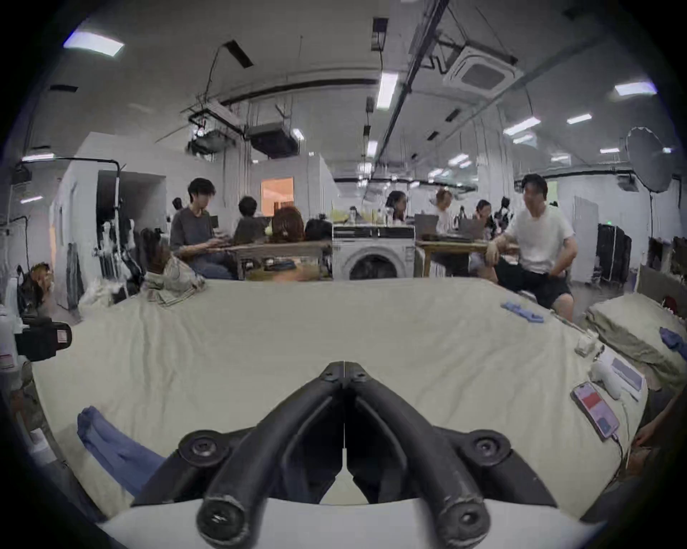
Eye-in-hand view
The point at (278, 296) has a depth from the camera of 80 centimetres.
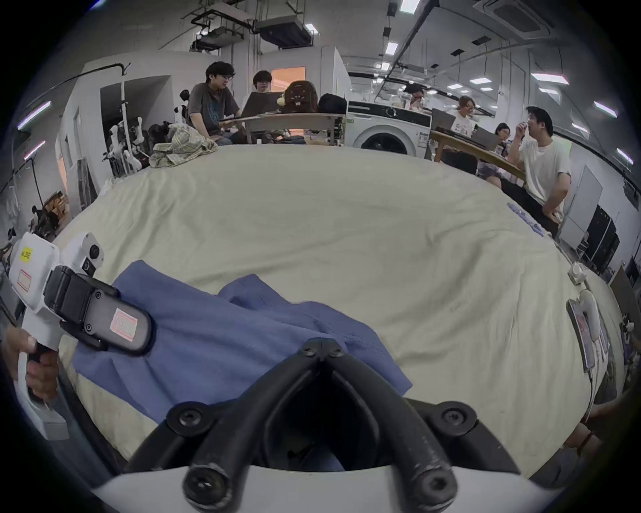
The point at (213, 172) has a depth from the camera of 45 centimetres.
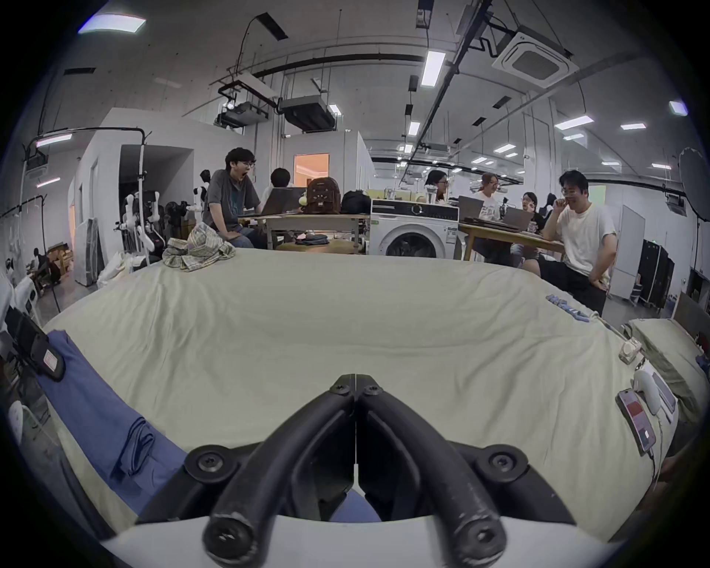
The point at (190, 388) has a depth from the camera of 21 centimetres.
